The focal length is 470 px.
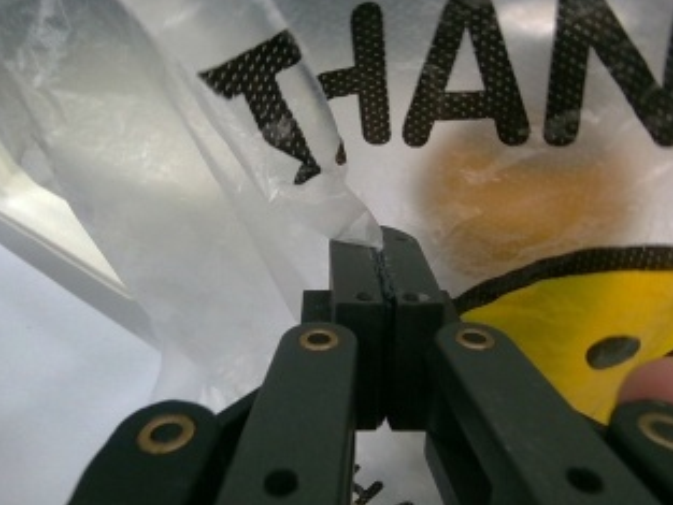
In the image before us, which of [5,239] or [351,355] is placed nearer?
[351,355]

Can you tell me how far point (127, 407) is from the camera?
22.4cm

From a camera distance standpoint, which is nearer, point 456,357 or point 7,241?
point 456,357

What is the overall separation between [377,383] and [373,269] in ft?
0.078

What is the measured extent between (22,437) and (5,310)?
10.4cm

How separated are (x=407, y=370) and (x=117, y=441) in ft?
0.154

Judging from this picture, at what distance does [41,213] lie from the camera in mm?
367

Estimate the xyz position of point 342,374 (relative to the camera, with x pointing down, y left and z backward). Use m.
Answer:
(0.017, -0.001, -0.066)

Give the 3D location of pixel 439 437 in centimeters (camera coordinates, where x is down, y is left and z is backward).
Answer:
(3.0, -1.7, -7.6)

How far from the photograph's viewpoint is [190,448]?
0.181 feet

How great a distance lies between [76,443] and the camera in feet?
0.691

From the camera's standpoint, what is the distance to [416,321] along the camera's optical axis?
0.080m

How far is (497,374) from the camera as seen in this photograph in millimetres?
64

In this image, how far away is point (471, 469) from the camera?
0.069m

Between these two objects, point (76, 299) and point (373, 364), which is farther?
point (76, 299)

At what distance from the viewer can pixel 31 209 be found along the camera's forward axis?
372 millimetres

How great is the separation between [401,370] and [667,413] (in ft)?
0.128
